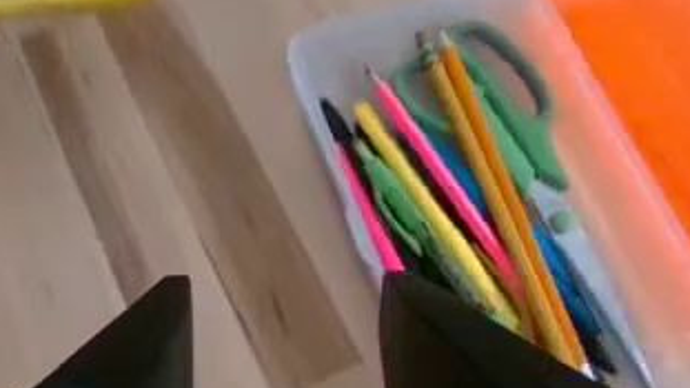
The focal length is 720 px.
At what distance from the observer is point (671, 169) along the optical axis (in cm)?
38.1

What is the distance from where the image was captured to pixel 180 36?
377mm

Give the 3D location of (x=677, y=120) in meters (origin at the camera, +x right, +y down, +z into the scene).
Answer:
(0.162, -0.037, 0.391)

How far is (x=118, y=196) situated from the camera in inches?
13.35

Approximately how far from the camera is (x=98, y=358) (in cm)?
7.3

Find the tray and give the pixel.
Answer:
(369, 67)

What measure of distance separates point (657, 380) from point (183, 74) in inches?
10.17

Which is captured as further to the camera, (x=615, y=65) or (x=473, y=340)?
(x=615, y=65)

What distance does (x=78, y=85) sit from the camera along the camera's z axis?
35.7 cm

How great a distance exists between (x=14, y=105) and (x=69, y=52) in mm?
42

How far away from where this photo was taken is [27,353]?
0.305m

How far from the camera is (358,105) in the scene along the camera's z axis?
1.158ft

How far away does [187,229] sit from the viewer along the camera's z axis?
1.110 ft

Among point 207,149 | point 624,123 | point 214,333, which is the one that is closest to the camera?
point 214,333

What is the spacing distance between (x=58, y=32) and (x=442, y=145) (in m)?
0.209

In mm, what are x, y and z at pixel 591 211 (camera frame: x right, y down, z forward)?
(113, 8, 366)

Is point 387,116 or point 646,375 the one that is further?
point 387,116

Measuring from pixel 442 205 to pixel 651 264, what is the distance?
0.096 m
